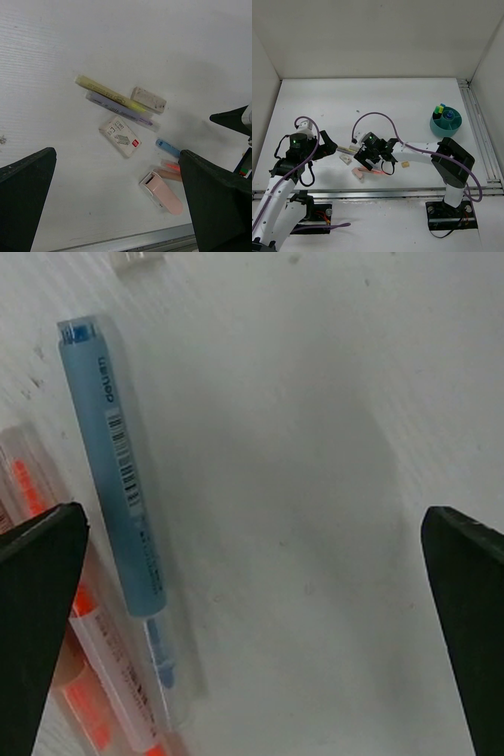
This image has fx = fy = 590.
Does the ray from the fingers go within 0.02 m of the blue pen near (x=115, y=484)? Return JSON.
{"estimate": false}
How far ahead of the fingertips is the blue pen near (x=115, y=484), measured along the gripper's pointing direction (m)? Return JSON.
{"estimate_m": 0.007}
